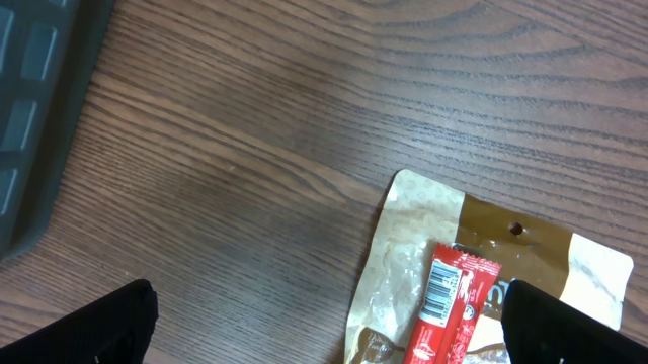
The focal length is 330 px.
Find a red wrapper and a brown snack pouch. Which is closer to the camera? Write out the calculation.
Red wrapper: pixel (462, 272), depth ≈ 17.2 cm
Brown snack pouch: pixel (432, 215), depth ≈ 19.3 cm
Compare the depths: 17.2 < 19.3
Answer: red wrapper
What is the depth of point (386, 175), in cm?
20.0
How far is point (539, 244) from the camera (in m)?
0.191
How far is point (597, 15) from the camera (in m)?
0.184
